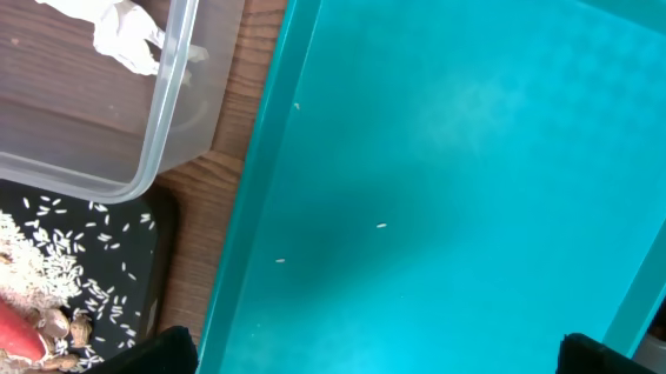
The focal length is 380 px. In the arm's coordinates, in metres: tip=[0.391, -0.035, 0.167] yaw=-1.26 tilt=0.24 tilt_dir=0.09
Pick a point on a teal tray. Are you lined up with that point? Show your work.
Teal tray: at (515, 128)
Going straight down, the gripper lands at: (363, 208)
Offset right in the image ≈ 0.101 m
Offset up in the image ≈ 0.054 m
Image right, in the arm's axes = (cos(yaw), sin(yaw)) = (cos(-1.26), sin(-1.26)) = (0.306, -0.952)
Image up, in the arm's axes = (-sin(yaw), cos(yaw)) = (0.952, 0.306)
Move = offset right * image right + offset up * image up = 0.101 * (0.306, -0.952) + 0.054 * (0.952, 0.306) = (0.082, -0.080) m
Target = tip + move = (0.391, -0.035) + (0.082, -0.080) = (0.473, -0.115) m
Distance to move = sqrt(0.082^2 + (-0.080)^2) = 0.115 m
Lined up (within 0.02 m)? 0.115 >= 0.02, so no
